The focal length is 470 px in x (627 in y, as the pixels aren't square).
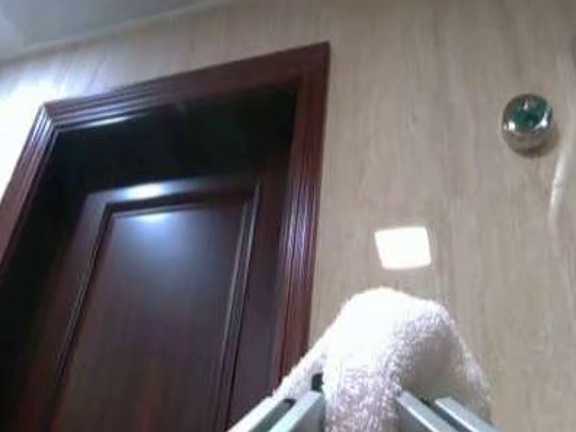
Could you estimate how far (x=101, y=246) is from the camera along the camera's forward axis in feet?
3.908

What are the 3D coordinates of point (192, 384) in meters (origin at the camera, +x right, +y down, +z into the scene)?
(-0.186, 0.249, 0.940)

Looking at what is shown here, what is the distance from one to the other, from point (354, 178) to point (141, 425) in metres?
0.550

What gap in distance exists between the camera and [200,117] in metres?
1.145

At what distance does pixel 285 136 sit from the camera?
1.111m

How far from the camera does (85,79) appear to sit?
1357mm

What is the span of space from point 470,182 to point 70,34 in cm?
119.9

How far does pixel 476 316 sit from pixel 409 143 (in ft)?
0.983

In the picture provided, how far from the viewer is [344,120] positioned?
38.67 inches

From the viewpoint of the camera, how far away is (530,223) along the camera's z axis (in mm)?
752

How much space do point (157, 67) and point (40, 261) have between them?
1.503 ft

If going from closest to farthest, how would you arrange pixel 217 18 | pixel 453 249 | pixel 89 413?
1. pixel 453 249
2. pixel 89 413
3. pixel 217 18

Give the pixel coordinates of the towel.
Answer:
(381, 357)

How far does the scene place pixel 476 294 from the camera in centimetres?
73.1

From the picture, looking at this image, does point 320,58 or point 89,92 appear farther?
point 89,92

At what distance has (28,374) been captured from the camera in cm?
108.6

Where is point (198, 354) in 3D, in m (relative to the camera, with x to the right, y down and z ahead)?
(-0.178, 0.209, 0.964)

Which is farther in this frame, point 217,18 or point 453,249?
point 217,18
